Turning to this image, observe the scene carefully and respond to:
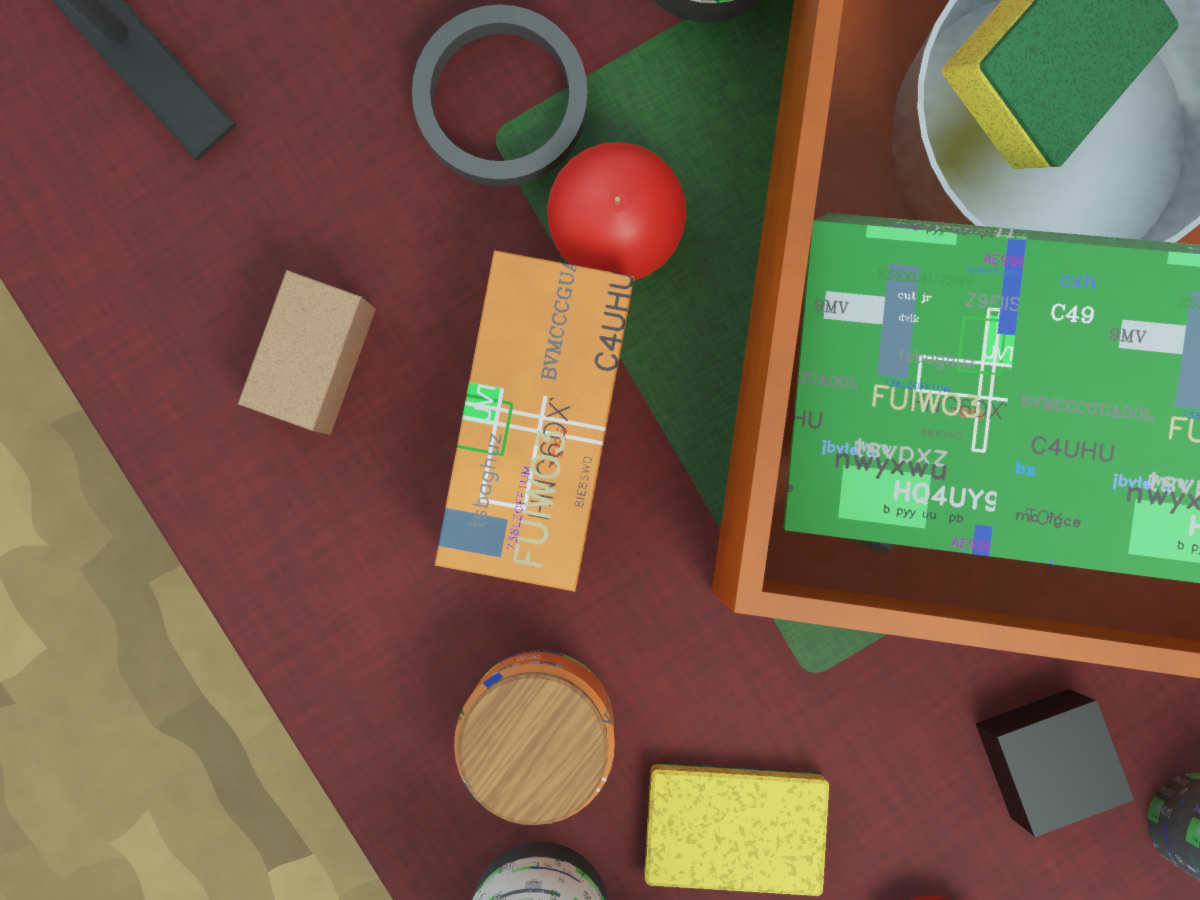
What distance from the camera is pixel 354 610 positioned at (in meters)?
0.99

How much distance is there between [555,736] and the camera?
885mm

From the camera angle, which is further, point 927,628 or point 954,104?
point 954,104

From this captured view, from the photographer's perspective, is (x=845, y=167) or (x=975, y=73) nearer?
(x=975, y=73)

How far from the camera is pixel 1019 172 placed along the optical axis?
3.253 feet

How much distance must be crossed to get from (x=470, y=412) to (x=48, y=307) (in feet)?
0.88

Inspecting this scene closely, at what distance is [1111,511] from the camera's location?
82.5 cm

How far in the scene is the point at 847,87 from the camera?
1.00 metres

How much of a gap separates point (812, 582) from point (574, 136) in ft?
0.91

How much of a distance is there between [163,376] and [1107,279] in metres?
0.51

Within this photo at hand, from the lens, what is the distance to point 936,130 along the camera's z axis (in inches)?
39.06

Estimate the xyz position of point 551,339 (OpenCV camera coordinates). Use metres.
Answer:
(-0.025, -0.056, 0.903)

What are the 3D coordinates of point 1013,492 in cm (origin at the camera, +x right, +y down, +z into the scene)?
(19.3, 2.0, 83.4)

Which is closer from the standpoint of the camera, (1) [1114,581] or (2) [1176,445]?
(2) [1176,445]

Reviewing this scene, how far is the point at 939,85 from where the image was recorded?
99.3cm

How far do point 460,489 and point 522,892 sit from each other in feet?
0.66

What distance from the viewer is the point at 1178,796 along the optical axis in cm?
95.5
